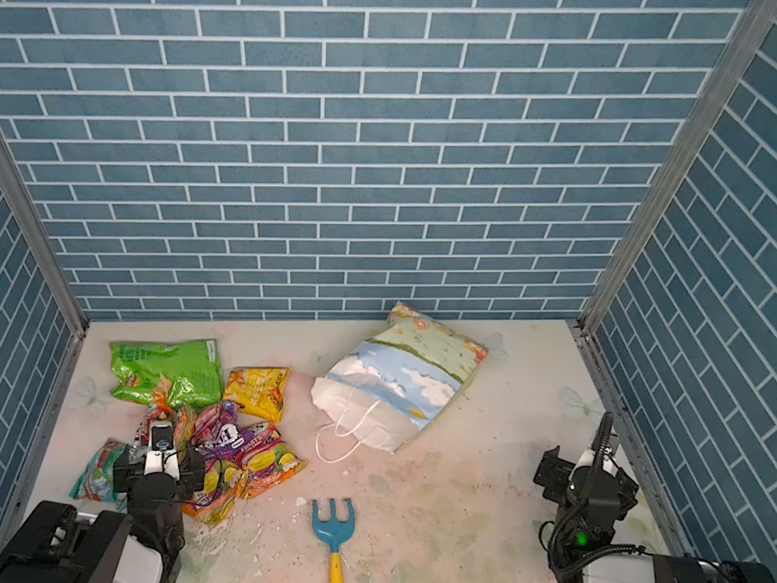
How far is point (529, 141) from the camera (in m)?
0.955
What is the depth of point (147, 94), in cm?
89.4
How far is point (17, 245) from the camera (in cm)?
104.6
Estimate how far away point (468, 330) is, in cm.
124.2
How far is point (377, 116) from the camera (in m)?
0.920
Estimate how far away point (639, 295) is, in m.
1.107
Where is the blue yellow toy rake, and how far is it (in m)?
(335, 532), 0.896 m
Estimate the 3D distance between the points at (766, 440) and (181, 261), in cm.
107.3
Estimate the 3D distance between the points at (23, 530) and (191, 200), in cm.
72.3
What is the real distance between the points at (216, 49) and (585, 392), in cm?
95.3
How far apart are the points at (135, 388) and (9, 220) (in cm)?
39.9
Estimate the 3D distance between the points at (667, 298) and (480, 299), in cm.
36.3
